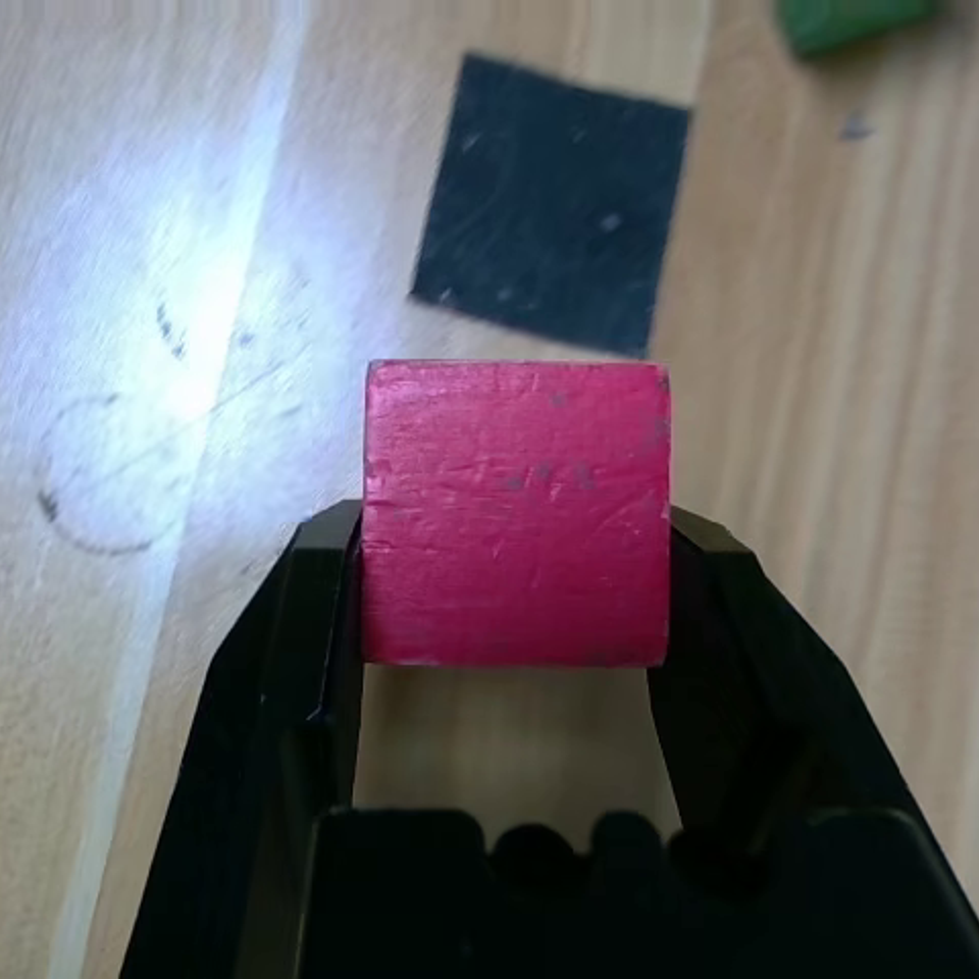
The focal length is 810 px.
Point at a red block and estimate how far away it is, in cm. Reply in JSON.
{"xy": [514, 512], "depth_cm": 10.9}
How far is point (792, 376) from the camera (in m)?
0.164
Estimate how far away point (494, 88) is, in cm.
16.6
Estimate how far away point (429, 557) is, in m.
0.110
